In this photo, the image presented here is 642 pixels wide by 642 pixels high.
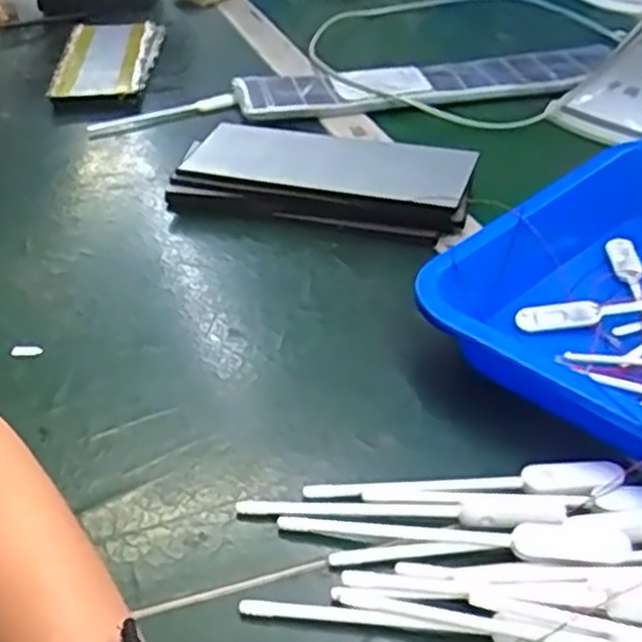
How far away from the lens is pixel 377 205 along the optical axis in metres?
0.553

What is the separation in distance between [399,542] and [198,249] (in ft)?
0.917

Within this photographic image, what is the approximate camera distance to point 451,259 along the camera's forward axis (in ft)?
1.496

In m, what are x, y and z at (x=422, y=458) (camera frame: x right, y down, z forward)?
(0.049, 0.068, 0.401)

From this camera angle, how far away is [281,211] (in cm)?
57.6

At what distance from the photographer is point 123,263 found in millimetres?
540

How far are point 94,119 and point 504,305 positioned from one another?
0.416 meters

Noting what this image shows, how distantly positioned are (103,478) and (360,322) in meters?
0.181

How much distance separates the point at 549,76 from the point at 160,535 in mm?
566

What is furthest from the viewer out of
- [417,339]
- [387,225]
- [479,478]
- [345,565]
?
[387,225]

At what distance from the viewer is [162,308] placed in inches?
19.57

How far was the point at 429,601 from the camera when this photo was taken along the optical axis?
328 millimetres

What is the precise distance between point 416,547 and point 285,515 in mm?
60

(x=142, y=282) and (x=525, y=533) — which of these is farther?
(x=142, y=282)

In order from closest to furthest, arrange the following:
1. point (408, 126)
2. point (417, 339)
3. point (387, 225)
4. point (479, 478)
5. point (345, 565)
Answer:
point (345, 565)
point (479, 478)
point (417, 339)
point (387, 225)
point (408, 126)

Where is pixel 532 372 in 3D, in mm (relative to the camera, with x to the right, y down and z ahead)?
(98, 25, 392)

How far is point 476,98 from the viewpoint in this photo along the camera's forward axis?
73.2 cm

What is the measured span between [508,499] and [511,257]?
0.572 feet

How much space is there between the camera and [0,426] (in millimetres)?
326

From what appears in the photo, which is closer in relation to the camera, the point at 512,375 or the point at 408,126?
the point at 512,375

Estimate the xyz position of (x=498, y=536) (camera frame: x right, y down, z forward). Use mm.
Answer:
(75, 93, 353)

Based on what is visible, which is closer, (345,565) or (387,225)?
(345,565)

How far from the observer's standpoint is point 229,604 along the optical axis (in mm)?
335
